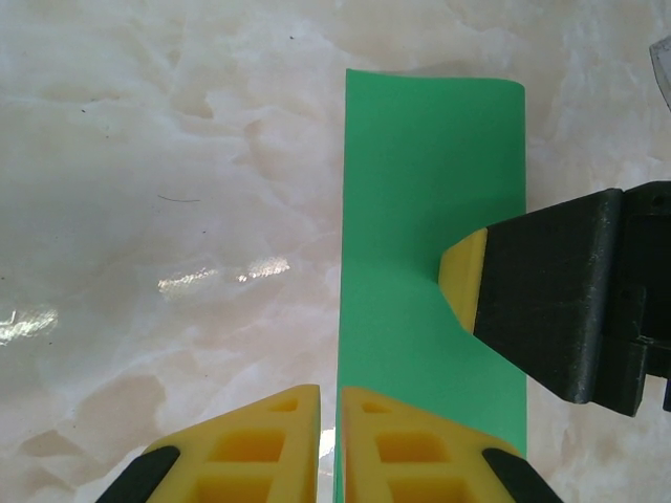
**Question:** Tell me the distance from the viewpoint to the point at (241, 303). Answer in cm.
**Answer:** The camera is 15 cm from the point at (241, 303).

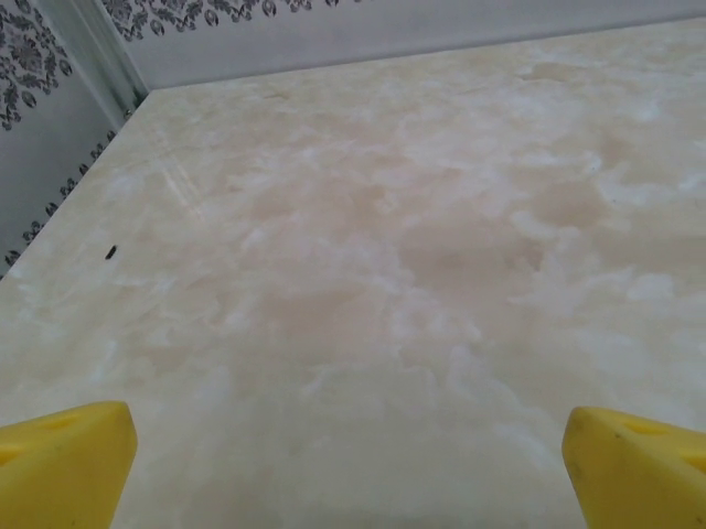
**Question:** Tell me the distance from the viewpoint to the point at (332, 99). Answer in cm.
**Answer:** The camera is 36 cm from the point at (332, 99).

